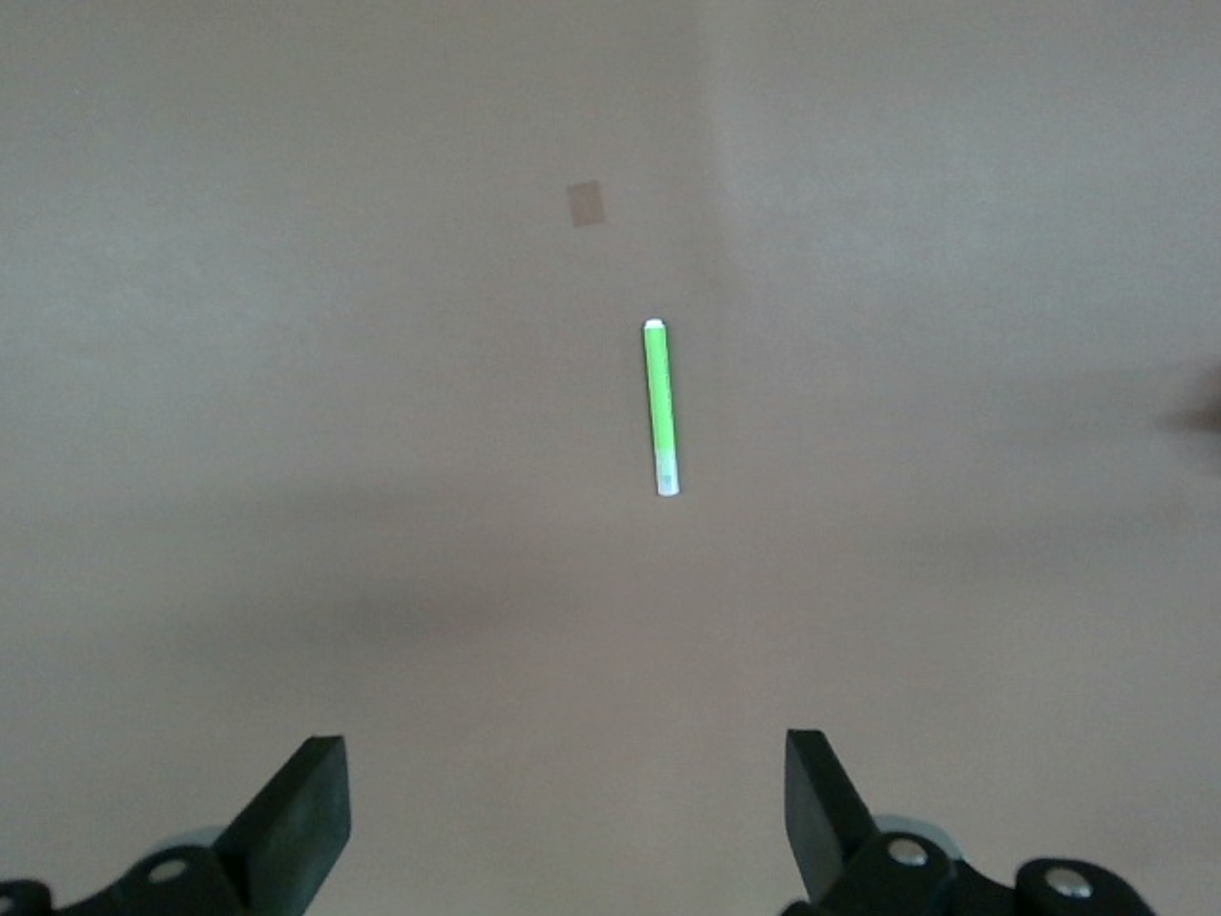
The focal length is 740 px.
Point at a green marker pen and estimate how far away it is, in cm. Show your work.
Location: (655, 329)
Edges: (654, 319), (668, 494)
Size in pixels = sqrt((668 - 654)^2 + (494 - 319)^2) = 176 px
Physical size: about 13.3 cm
Depth = focal length * physical size / size in pixels = 740 * 13.3 / 176 = 55.9 cm
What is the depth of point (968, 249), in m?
0.54
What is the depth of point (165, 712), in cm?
60.7
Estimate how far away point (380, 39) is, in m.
0.52
